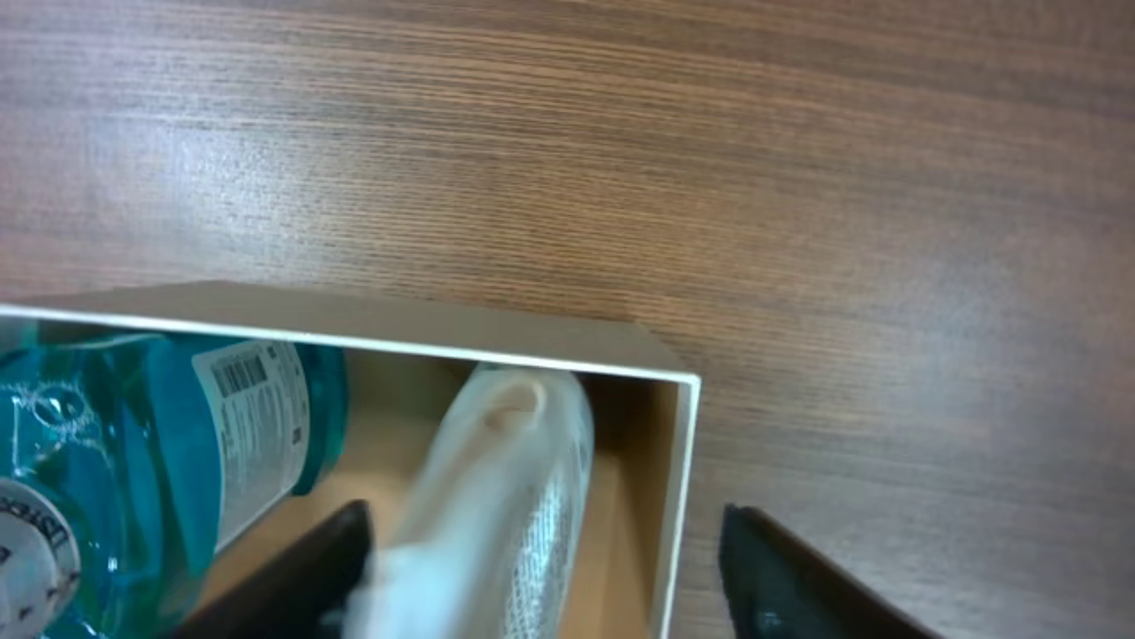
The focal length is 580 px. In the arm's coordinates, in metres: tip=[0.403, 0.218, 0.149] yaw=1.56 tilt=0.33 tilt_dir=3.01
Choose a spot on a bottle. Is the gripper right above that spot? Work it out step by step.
Bottle: pixel (167, 428)
Going straight down, the gripper lands at: (548, 361)
Error right in the image ~ -0.091 m
Error up in the image ~ 0.004 m
Image right, in the arm's axes = (cos(yaw), sin(yaw)) = (cos(1.56), sin(1.56)) = (0.011, 1.000)
Image up, in the arm's axes = (-sin(yaw), cos(yaw)) = (-1.000, 0.011)
Move = error right * image right + error up * image up = -0.091 * (0.011, 1.000) + 0.004 * (-1.000, 0.011) = (-0.005, -0.091) m
New position = tip + move = (0.403, 0.218) + (-0.005, -0.091) = (0.398, 0.127) m
Length of the move = sqrt((-0.005)**2 + (-0.091)**2) = 0.091 m
Lined up (within 0.02 m)? 0.091 >= 0.02, so no
